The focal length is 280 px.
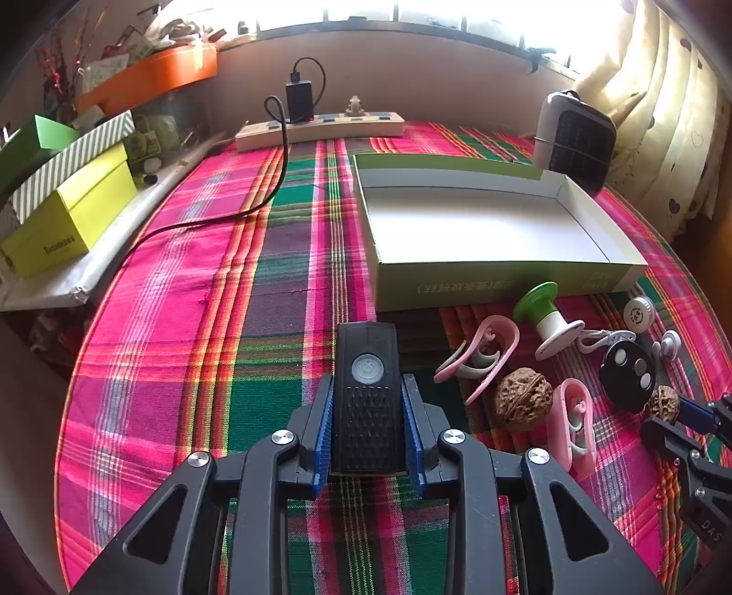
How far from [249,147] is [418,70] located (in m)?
0.37

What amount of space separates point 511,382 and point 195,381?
0.509ft

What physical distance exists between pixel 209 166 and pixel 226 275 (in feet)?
0.86

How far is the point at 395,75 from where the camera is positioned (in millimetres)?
411

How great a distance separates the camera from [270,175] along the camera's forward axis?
0.892ft

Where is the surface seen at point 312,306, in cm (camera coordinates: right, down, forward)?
(-3.0, -0.3, 15.8)

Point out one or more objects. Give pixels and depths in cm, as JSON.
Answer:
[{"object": "power strip", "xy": [320, 128], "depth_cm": 34.0}, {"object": "green-and-white spool", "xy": [547, 314], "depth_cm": 12.6}, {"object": "black bike light", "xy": [369, 394], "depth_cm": 10.3}, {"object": "green-sided open box", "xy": [481, 229], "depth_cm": 20.5}]

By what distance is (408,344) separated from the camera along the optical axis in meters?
0.14

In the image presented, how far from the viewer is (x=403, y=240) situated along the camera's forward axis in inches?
7.59

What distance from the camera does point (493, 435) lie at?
11.2 cm

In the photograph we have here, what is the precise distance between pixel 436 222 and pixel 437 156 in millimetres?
70

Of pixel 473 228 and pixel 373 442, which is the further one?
pixel 473 228

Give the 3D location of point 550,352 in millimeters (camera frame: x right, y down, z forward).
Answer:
(98, 22, 127)

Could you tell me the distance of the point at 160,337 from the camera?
14.2 centimetres

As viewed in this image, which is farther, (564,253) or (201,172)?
(201,172)

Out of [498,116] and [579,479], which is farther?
[498,116]

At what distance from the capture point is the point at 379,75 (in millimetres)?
410

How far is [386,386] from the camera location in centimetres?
10.5
